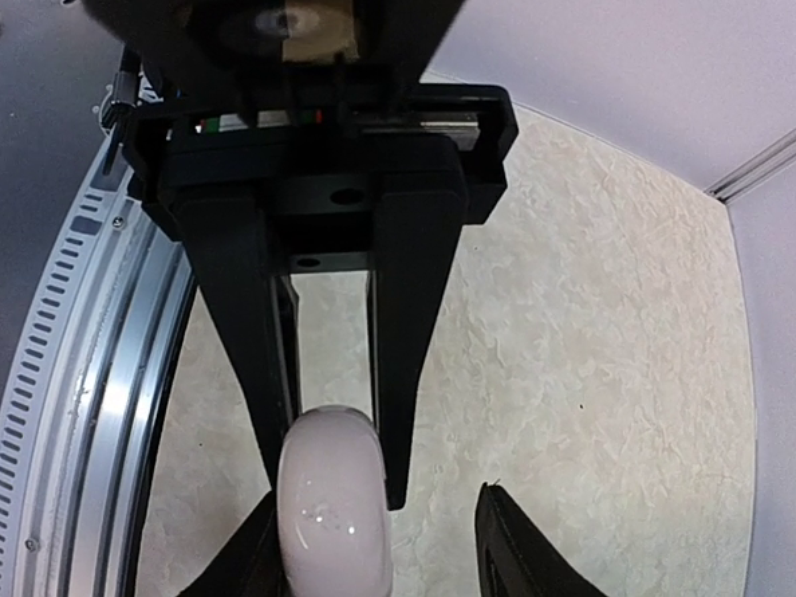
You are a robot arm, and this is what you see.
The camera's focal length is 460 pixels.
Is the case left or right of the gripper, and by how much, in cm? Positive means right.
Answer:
-0.9
